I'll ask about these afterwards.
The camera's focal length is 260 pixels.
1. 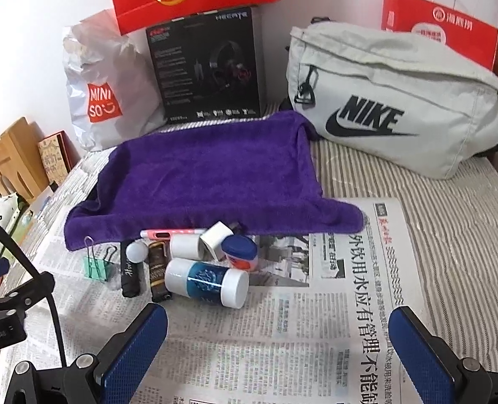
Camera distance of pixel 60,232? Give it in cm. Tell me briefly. Around 35.3 cm.
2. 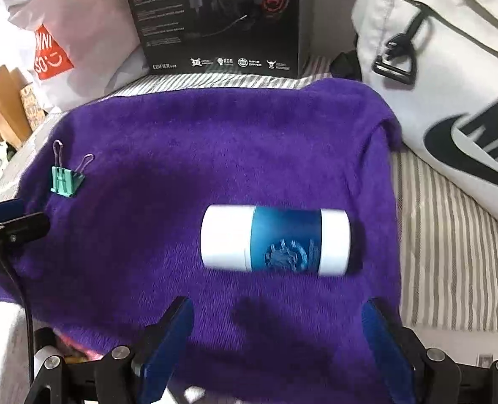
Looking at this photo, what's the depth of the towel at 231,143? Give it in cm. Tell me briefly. 21.4 cm or so.
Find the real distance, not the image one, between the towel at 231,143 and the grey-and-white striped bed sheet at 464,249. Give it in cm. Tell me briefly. About 20.4 cm.
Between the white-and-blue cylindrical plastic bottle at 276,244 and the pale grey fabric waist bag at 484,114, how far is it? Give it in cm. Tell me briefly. Around 16.4 cm, point to point.
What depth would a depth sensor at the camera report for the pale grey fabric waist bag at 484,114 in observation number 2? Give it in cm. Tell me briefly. 11.2 cm or so.
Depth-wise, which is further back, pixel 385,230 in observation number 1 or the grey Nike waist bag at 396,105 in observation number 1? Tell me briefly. That's the grey Nike waist bag at 396,105 in observation number 1.
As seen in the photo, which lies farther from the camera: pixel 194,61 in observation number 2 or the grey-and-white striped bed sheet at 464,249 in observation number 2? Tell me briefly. Pixel 194,61 in observation number 2 is more distant.
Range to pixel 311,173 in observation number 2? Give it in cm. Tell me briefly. 18.7 cm or so.
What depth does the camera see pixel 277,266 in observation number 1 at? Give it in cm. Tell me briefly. 25.9 cm or so.
